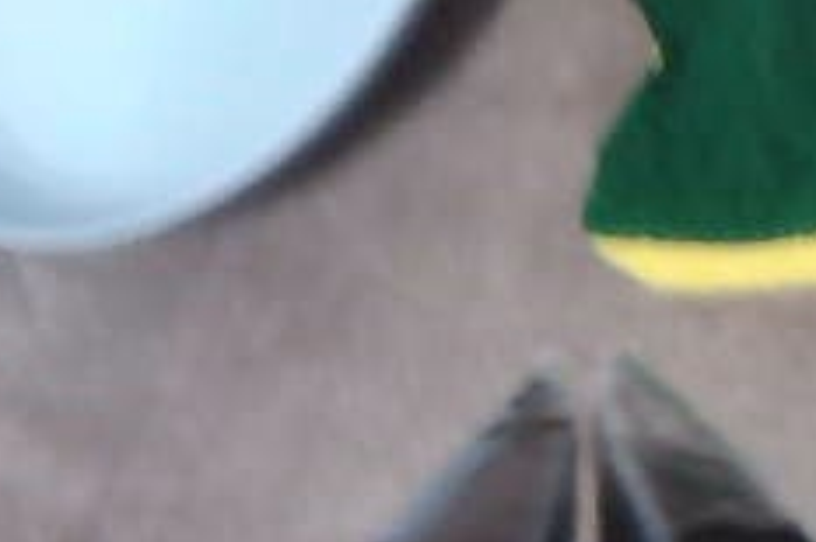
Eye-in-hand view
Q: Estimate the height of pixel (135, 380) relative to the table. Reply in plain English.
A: Its height is 0.0 centimetres.
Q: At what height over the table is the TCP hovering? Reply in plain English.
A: The tips are 17.7 centimetres up.
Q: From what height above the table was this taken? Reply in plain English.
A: The camera is at 29.8 centimetres.
